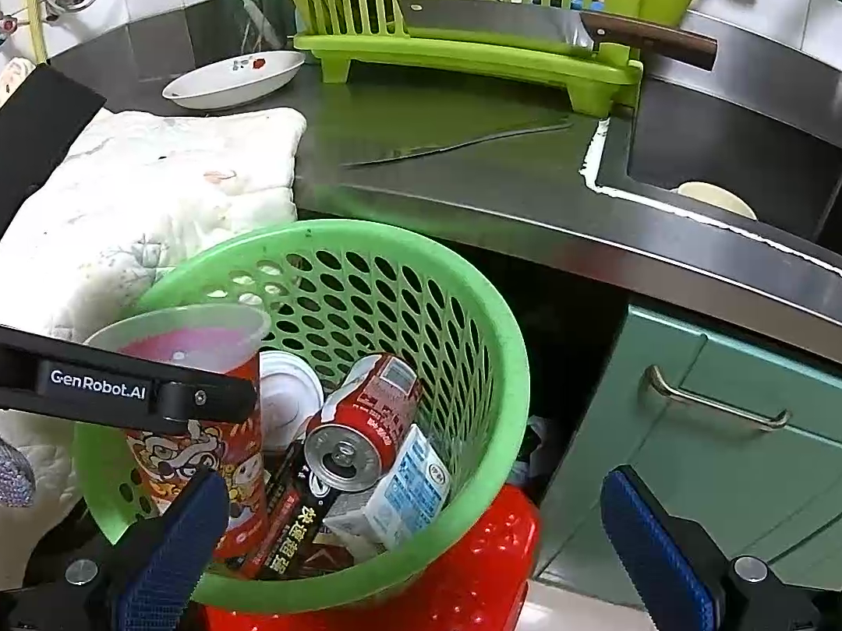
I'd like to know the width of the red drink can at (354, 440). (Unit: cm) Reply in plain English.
About 5.9 cm, judging by the image.
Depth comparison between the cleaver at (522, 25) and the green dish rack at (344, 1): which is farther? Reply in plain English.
It would be the green dish rack.
